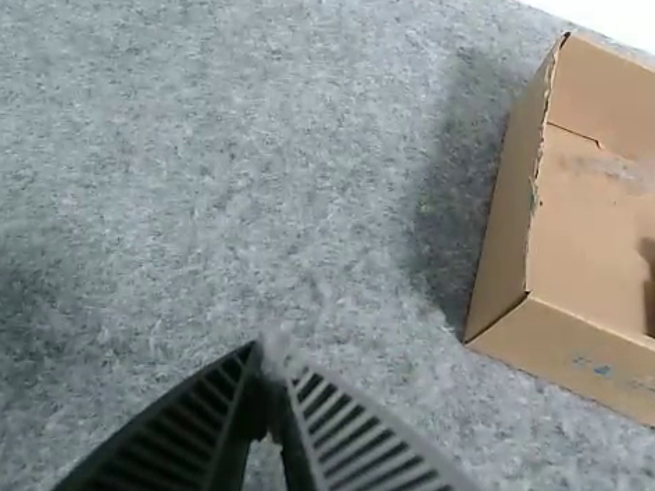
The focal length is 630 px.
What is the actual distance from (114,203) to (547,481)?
0.659 feet

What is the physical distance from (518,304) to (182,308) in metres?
0.123

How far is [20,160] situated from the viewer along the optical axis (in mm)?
254

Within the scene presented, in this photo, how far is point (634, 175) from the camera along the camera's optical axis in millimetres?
330

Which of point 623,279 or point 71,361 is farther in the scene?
point 623,279

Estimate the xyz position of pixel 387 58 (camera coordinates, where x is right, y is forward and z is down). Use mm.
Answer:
(32, 337, -99)

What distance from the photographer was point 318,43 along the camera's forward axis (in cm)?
33.1

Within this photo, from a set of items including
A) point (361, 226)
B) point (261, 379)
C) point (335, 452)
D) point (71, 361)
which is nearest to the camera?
point (335, 452)

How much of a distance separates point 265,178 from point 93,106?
83 mm

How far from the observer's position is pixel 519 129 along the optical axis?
30.3cm

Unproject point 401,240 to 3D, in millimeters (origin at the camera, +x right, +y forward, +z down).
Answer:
(33, 278, -2)

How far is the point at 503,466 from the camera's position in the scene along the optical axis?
23.6 centimetres

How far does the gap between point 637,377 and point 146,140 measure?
219 mm

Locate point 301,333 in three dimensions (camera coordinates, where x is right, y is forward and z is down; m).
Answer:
(-0.010, 0.243, 0.034)

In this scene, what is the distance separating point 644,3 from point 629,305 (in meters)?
0.200

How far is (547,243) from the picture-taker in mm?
296

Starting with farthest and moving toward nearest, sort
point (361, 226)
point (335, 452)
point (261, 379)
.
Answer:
point (361, 226)
point (261, 379)
point (335, 452)

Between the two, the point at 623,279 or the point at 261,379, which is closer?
the point at 261,379

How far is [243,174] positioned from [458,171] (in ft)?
0.348

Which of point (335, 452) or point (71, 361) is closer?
point (335, 452)

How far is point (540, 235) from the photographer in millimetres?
298

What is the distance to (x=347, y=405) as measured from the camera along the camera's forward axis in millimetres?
105

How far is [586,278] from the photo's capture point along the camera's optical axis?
291mm
